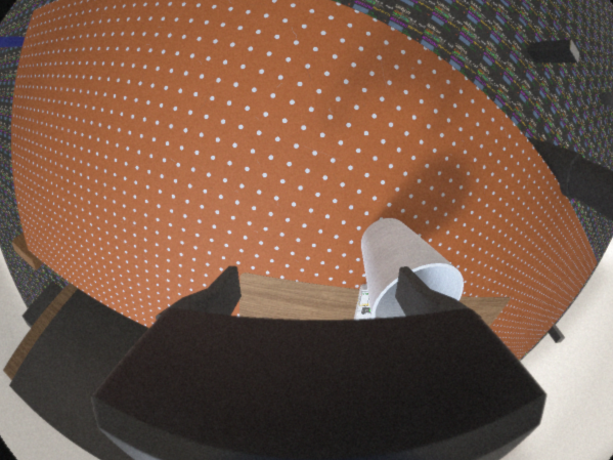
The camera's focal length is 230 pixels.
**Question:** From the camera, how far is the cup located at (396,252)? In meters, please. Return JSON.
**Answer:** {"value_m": 0.193}

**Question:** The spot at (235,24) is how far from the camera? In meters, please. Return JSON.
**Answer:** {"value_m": 0.165}

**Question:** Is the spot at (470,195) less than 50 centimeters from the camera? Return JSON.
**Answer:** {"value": true}

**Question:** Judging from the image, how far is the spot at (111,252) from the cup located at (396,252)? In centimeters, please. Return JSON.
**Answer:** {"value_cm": 41.6}

